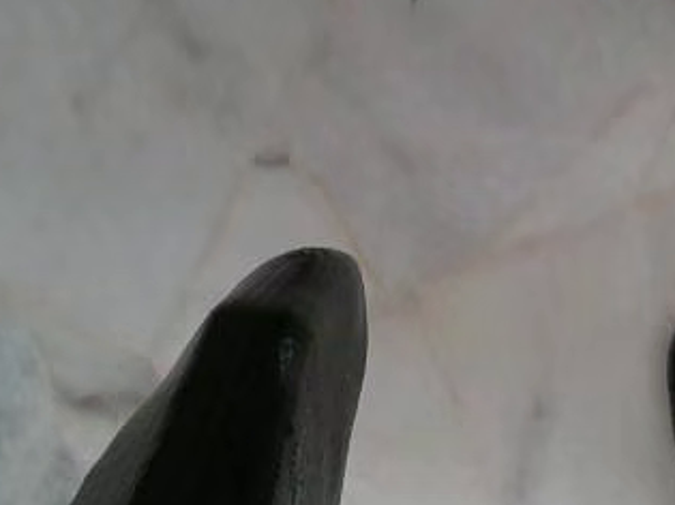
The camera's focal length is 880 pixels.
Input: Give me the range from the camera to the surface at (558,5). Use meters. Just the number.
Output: 0.699
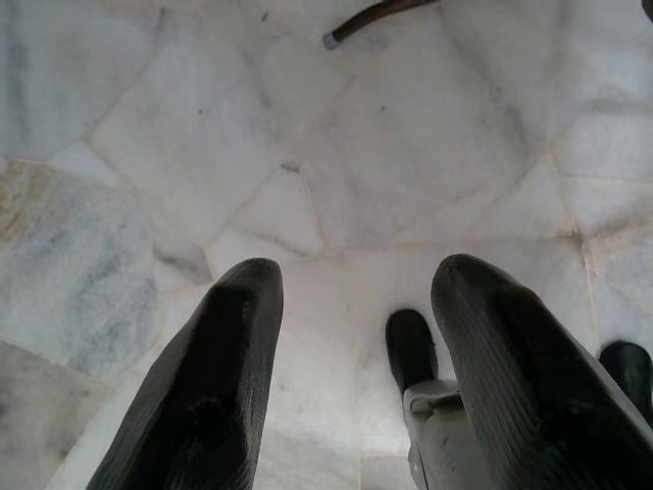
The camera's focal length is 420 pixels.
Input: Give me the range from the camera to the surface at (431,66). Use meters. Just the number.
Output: 0.695
